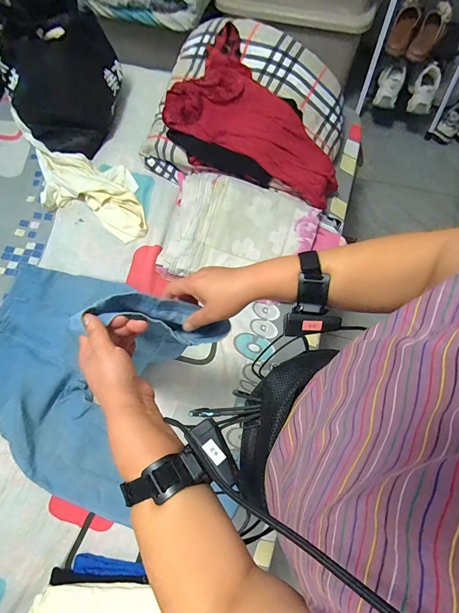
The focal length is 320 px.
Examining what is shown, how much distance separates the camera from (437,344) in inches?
8.03

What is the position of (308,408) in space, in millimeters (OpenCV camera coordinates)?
(82, 108, 314)

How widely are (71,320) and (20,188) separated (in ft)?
1.805

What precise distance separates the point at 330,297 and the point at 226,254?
23.25 inches

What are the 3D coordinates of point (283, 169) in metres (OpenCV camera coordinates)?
(0.153, -0.358, 0.957)

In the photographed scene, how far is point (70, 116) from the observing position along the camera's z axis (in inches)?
44.86

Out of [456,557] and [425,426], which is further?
[425,426]

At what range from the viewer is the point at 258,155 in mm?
942

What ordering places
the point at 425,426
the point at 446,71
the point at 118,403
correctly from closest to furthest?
the point at 425,426 → the point at 118,403 → the point at 446,71

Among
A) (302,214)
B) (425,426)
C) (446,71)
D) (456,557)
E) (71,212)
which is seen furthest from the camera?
(446,71)

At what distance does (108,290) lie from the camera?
99.6cm

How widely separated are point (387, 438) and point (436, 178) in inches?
76.52

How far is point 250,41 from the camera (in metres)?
1.054

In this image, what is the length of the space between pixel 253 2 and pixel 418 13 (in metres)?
0.728

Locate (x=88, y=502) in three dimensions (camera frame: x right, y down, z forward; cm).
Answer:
(-36.2, 51.4, 77.9)

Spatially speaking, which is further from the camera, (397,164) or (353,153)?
(397,164)

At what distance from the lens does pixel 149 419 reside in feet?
1.076

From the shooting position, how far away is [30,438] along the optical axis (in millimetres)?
838

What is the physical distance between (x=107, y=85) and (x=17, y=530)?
134.3 cm

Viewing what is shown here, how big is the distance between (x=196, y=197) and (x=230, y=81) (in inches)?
12.16

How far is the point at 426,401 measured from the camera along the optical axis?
0.636 feet

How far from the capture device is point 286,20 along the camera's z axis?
1.538 metres

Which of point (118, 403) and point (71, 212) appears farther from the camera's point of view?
point (71, 212)
